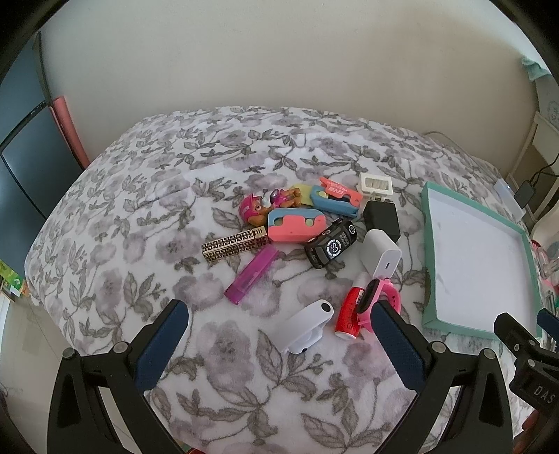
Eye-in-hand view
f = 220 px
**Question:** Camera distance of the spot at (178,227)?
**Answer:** 28.9 centimetres

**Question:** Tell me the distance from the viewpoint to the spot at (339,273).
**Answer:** 24.0 centimetres

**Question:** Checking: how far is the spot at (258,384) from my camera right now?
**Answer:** 17.5 centimetres

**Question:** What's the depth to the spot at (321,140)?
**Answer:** 38.6 centimetres

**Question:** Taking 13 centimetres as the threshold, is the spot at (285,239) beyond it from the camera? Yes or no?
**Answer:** Yes

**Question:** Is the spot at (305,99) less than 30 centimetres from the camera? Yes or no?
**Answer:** No

